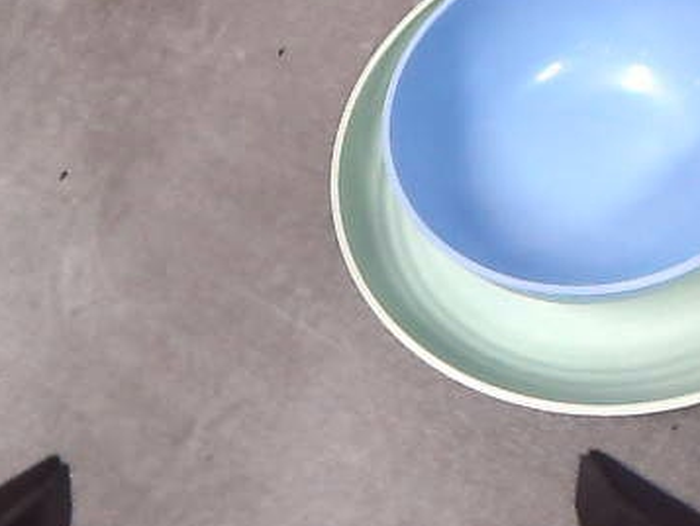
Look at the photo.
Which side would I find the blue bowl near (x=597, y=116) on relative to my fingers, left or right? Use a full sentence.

The side of the gripper that the blue bowl near (x=597, y=116) is on is the right.

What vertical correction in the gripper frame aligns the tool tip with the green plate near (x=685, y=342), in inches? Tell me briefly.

It's 2.5 in down.

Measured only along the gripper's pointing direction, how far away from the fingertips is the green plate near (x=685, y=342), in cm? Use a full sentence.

The approach depth from the fingertips to the green plate near (x=685, y=342) is about 17.4 cm.

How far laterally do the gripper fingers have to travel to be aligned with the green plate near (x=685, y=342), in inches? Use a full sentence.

The lateral offset of the green plate near (x=685, y=342) from the gripper fingertips is 4.9 in right.

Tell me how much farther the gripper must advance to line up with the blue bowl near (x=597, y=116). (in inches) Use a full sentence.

Counting only the direction the gripper points, the blue bowl near (x=597, y=116) is ahead of the jaw tips by 9.8 in.

